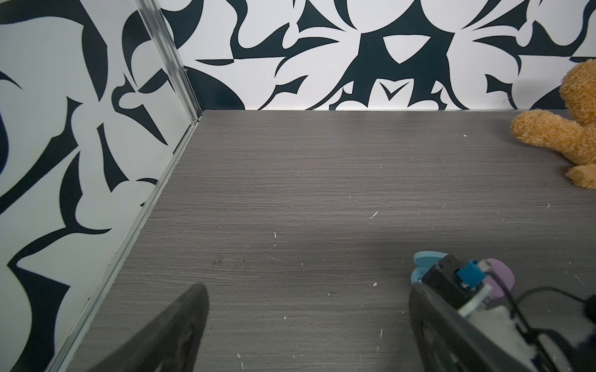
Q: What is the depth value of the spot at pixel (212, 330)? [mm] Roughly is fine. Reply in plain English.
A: The picture puts the spot at pixel (212, 330) at a depth of 281 mm.
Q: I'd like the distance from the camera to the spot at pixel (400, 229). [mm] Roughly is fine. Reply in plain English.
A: The spot at pixel (400, 229) appears at a camera distance of 374 mm.
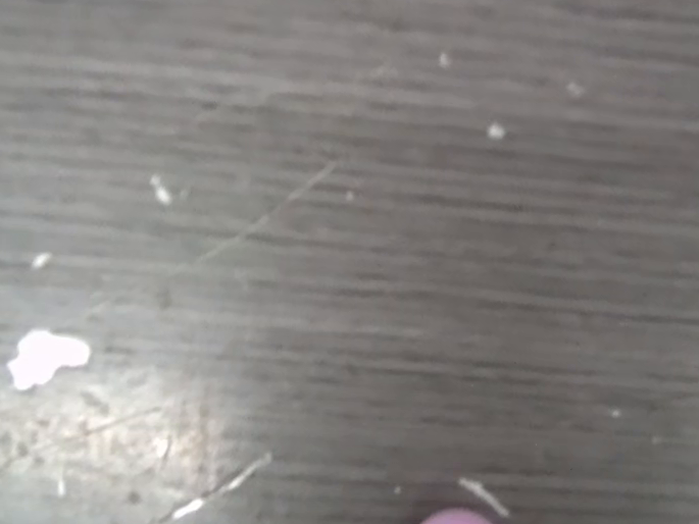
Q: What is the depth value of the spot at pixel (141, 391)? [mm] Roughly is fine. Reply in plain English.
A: The picture puts the spot at pixel (141, 391) at a depth of 101 mm.
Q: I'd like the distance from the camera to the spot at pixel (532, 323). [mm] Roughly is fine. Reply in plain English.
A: The spot at pixel (532, 323) appears at a camera distance of 95 mm.
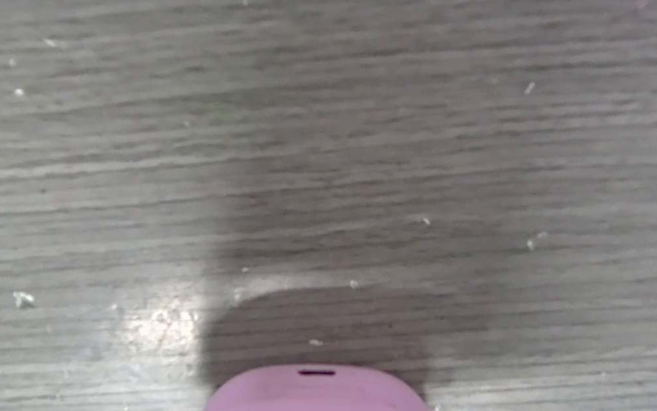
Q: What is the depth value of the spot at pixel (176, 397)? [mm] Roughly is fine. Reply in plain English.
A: The picture puts the spot at pixel (176, 397) at a depth of 110 mm.
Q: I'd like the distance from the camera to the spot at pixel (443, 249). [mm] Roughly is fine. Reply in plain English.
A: The spot at pixel (443, 249) appears at a camera distance of 98 mm.
